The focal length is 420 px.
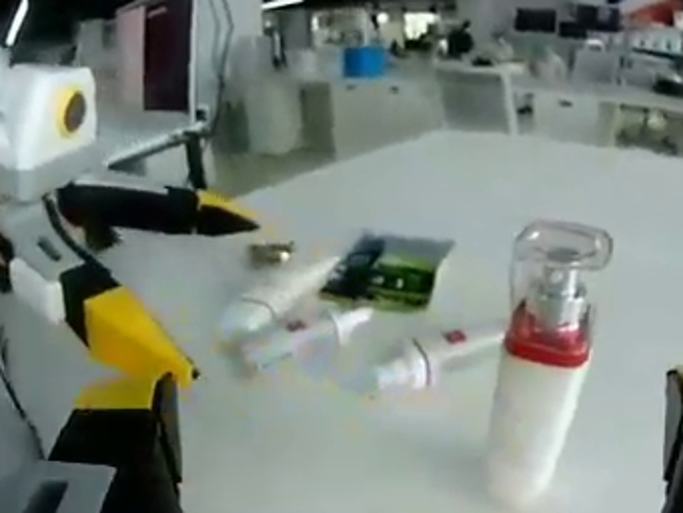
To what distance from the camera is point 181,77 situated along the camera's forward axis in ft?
2.083

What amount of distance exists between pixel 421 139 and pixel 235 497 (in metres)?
0.986

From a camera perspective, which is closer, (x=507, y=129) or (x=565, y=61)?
(x=507, y=129)

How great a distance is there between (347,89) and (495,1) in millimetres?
3227

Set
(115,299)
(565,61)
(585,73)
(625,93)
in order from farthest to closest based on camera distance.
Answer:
(565,61), (585,73), (625,93), (115,299)

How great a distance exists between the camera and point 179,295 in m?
0.458

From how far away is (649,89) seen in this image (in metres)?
2.419

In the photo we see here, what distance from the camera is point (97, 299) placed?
0.150 m

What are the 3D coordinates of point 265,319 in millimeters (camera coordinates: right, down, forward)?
(-68, 56, 369)

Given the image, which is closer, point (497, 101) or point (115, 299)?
point (115, 299)

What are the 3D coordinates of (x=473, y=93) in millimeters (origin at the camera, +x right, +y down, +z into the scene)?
(644, -807, 1914)

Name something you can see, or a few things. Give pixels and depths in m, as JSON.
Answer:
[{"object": "upright white red-collared pump bottle", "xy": [543, 359], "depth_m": 0.153}]

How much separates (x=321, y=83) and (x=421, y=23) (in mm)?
2626

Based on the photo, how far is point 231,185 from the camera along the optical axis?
3.235 m

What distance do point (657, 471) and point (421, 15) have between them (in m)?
5.692

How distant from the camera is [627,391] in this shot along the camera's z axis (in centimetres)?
25.9

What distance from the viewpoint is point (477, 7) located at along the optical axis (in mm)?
4674

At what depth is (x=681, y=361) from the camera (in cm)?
26.7
